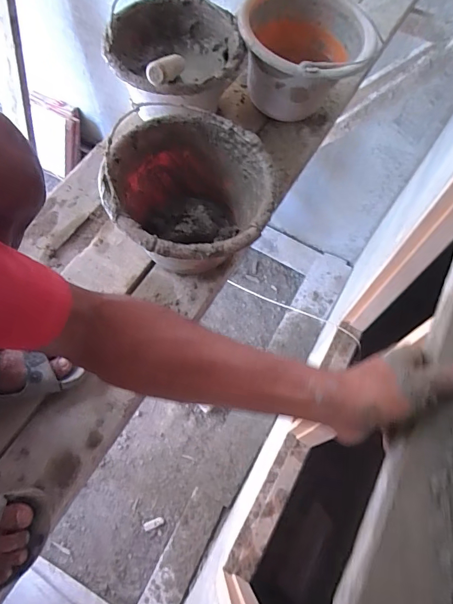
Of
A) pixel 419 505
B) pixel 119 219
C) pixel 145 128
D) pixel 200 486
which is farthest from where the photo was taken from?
pixel 200 486

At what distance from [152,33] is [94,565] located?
97.72 inches

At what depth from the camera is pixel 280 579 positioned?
1.99 m

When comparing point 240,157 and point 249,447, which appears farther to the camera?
point 249,447

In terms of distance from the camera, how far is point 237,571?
1.46 metres

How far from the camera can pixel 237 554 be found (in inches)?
58.81

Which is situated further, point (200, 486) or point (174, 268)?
point (200, 486)

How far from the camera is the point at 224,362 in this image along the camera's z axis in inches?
13.94

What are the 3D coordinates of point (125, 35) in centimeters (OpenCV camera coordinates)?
(-20.5, -53.9, 78.9)

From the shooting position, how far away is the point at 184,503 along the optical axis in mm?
2357

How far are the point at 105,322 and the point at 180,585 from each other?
228.7 cm

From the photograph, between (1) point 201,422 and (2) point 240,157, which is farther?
(1) point 201,422

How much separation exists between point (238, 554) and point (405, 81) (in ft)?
5.53

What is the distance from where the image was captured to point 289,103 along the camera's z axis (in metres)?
0.82

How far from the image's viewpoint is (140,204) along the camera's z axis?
678 millimetres

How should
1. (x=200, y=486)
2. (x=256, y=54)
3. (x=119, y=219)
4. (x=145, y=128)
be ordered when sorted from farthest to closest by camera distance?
1. (x=200, y=486)
2. (x=256, y=54)
3. (x=145, y=128)
4. (x=119, y=219)

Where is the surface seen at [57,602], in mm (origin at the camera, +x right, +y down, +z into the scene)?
(-865, 1526, 2126)

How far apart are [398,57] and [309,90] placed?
885 millimetres

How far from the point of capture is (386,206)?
2442mm

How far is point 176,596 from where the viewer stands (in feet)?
6.95

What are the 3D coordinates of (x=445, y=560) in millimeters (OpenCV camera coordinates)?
(146, 173, 293)

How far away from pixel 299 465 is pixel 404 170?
5.280 feet

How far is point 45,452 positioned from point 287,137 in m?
0.74
